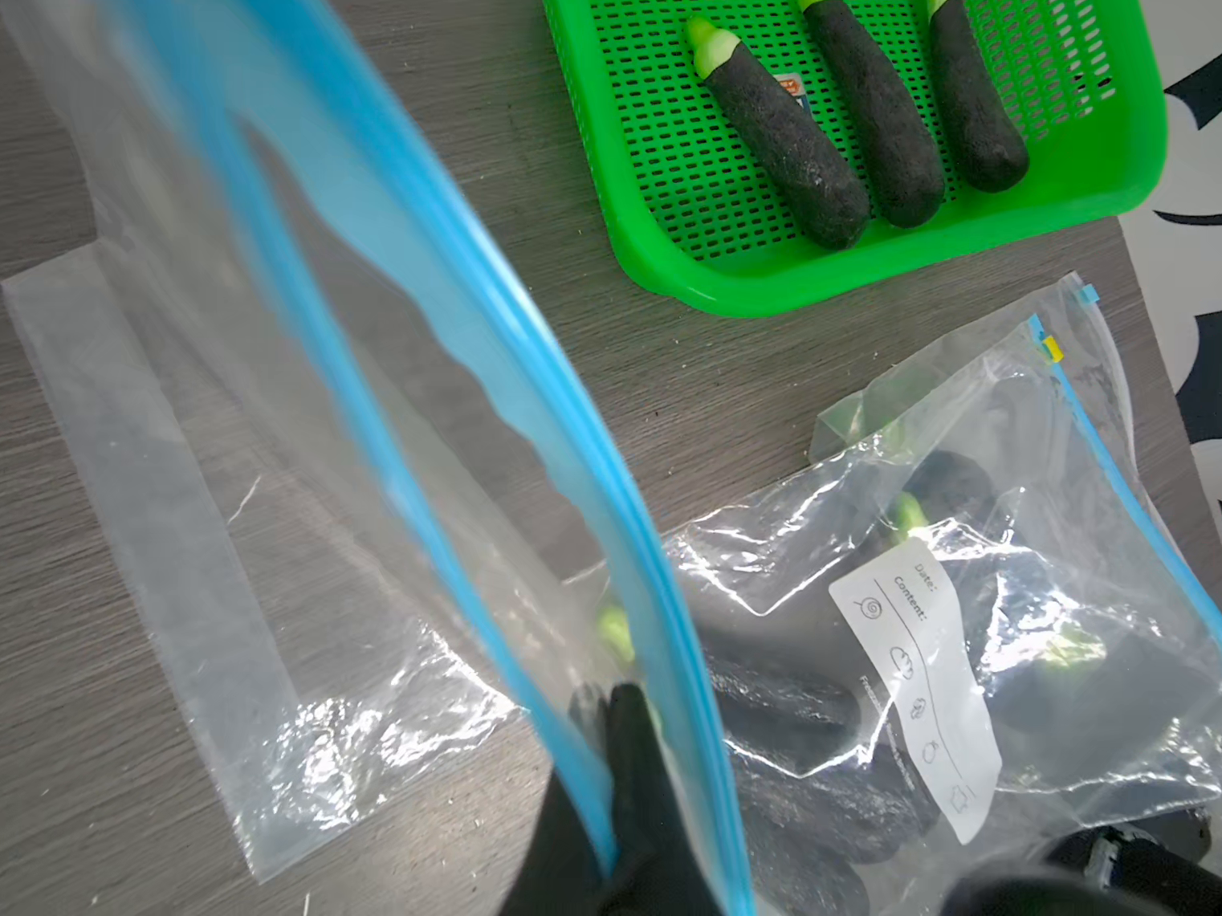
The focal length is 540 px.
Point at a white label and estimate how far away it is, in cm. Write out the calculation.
Location: (915, 687)
Edge pixels: (876, 557), (993, 798)
Span in the image = sqrt((993 - 876)**2 + (798 - 557)**2) = 268 px
Actual span ~ 12.6 cm
Depth = focal length * actual span / span in the image = 540 * 12.6 / 268 = 25.4 cm
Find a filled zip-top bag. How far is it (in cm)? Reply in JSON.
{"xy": [1114, 618], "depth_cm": 27.1}
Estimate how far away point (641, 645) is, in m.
0.077
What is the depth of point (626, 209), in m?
0.210
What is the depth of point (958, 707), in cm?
25.2
